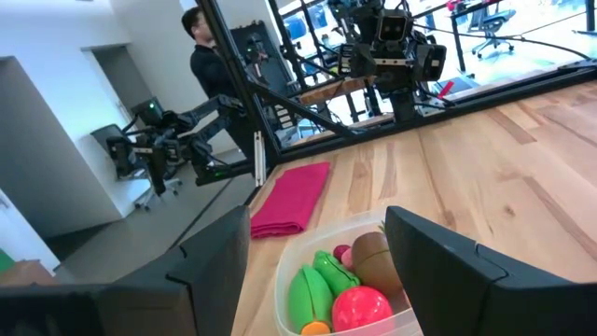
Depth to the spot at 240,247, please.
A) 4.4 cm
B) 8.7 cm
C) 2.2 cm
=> B) 8.7 cm
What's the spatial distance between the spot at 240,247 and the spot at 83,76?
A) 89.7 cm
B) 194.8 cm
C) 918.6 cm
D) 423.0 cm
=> D) 423.0 cm
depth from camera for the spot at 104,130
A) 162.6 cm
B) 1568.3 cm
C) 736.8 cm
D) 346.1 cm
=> D) 346.1 cm
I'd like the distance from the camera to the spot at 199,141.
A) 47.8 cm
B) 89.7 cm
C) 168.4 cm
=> B) 89.7 cm
